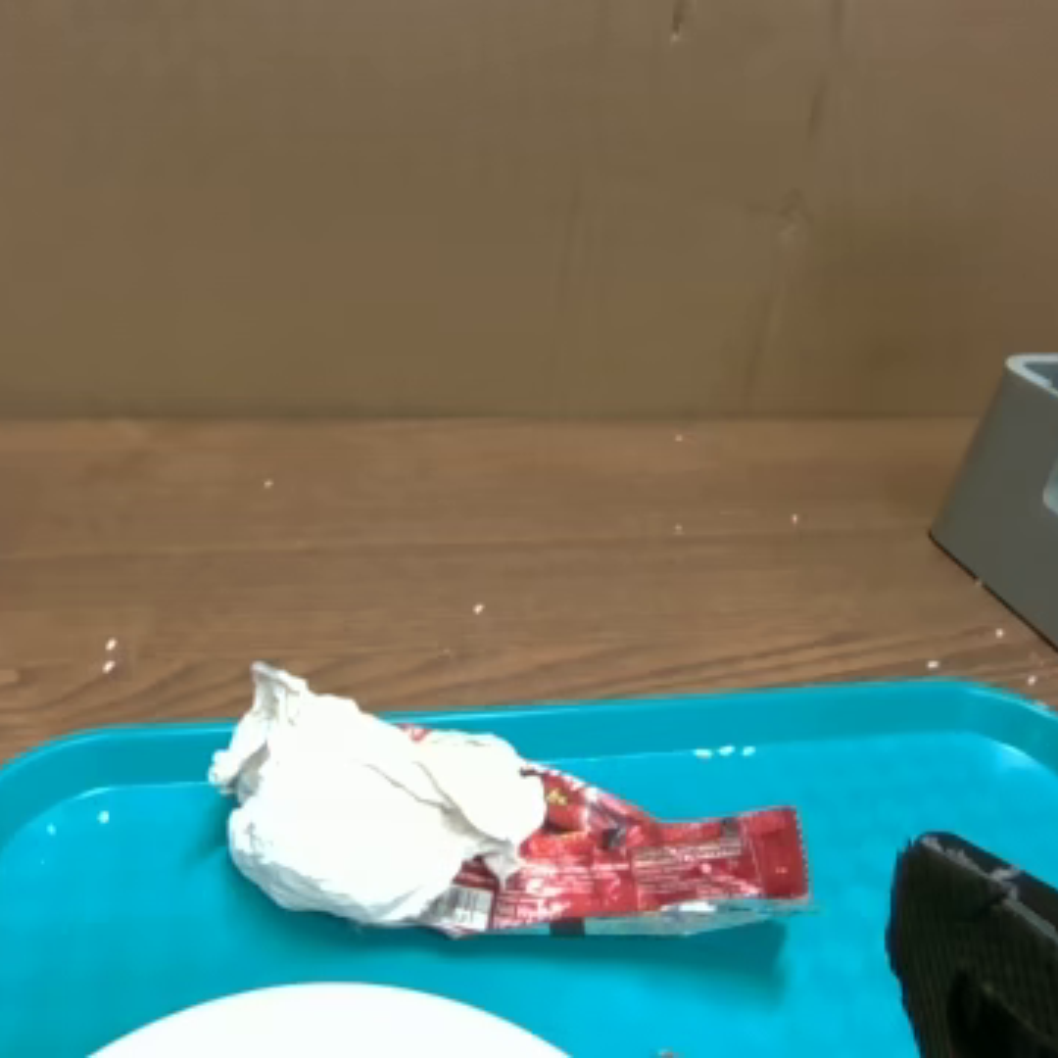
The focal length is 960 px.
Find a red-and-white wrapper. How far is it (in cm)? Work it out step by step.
Position in the image: (624, 871)
Endpoints: (611, 796), (613, 932)
Size in pixels = sqrt((613 - 611)**2 + (932 - 796)**2) = 136 px
Real size ~ 4.1 cm
Distance = focal length * real size / size in pixels = 960 * 4.1 / 136 = 28.9 cm
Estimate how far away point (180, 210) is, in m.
0.542
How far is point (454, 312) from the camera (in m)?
0.595
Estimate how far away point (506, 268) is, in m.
0.587
